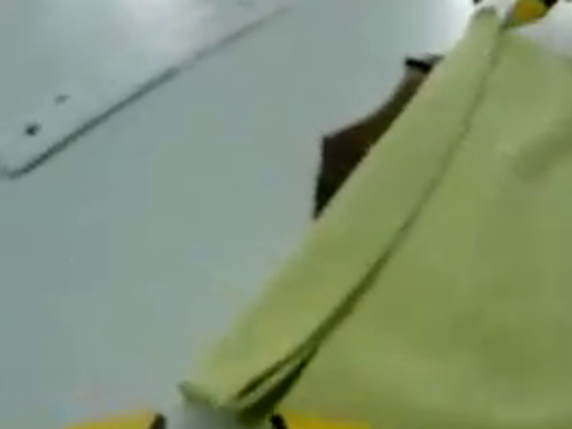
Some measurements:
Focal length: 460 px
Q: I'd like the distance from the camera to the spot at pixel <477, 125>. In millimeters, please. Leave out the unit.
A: 237
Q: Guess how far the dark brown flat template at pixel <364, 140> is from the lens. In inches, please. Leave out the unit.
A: 8.4
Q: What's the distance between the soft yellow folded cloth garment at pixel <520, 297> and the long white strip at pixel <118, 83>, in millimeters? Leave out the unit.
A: 251
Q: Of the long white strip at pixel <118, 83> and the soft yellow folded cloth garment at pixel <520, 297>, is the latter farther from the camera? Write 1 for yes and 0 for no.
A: 0
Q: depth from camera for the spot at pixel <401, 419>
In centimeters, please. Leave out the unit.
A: 12.4
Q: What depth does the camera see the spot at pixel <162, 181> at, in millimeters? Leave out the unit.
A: 204
